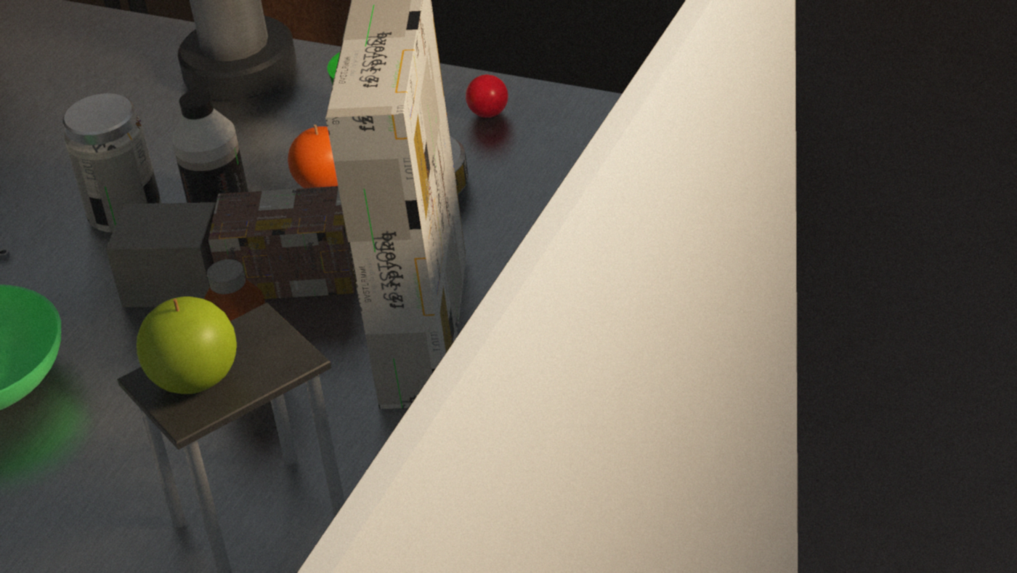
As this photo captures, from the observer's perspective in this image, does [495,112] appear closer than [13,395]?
No

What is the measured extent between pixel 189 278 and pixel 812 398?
4.444ft

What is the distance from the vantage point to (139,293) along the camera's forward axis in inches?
71.40

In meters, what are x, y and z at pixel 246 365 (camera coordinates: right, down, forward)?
(-0.197, 0.059, 1.504)

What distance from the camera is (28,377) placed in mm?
1691

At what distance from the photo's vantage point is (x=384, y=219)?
1.557 meters

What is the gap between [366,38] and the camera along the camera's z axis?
1.579m

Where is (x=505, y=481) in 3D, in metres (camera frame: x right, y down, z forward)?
(-0.002, 0.139, 1.423)

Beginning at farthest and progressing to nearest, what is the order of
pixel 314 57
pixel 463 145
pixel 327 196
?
pixel 314 57 → pixel 463 145 → pixel 327 196

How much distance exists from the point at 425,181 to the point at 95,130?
0.407 meters

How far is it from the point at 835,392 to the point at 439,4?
89.7 centimetres

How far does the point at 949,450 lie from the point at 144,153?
54.59 inches

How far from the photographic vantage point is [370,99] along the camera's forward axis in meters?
1.511

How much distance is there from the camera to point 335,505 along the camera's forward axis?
5.209ft

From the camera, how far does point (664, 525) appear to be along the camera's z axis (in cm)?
181.7

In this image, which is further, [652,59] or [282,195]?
[282,195]

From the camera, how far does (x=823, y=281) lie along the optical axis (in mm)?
3127

